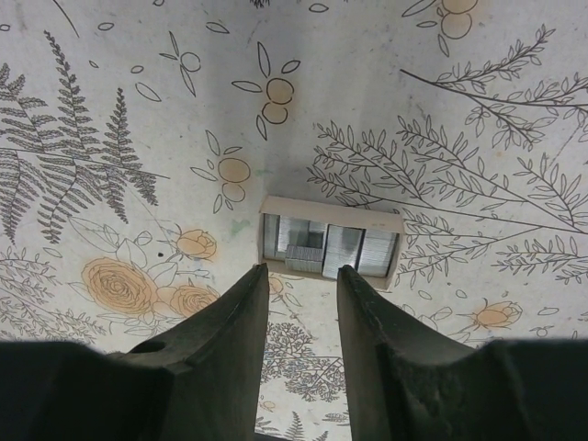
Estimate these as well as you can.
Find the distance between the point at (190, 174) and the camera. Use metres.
0.161 m.
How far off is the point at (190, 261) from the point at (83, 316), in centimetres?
8.6 cm.
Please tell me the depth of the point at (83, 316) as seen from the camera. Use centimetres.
22.3 cm.
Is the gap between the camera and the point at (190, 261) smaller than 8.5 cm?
No.
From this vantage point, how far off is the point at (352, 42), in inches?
4.9 in.
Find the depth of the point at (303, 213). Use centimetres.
15.1 cm.
